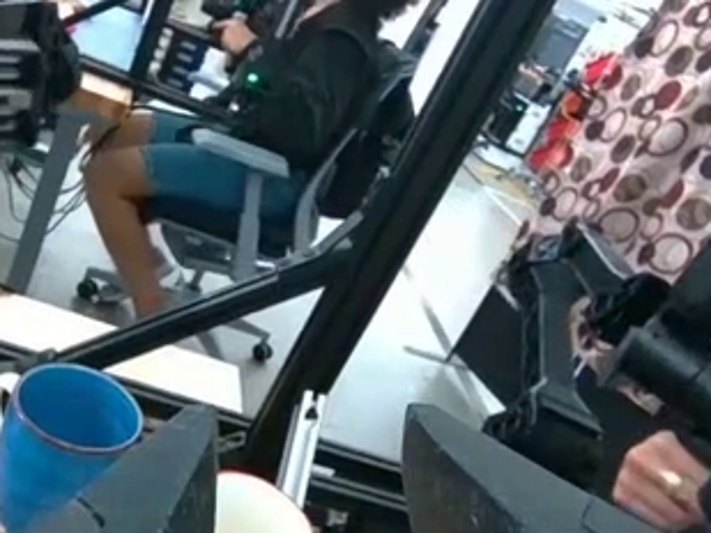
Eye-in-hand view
For point (x=118, y=240) and point (x=3, y=311), how much farther from the camera is the first, in meters? Round it.
~1.2 m
For point (x=268, y=251) and point (x=166, y=86), how much farther from the camera is the first, in meters? Round it.
~0.3 m
For point (x=256, y=136) and point (x=265, y=472), how much farther from the camera is the first, in meters? Round it.
~1.3 m
Camera-to-point (x=362, y=269) range, in meters? Round it.
~0.6 m
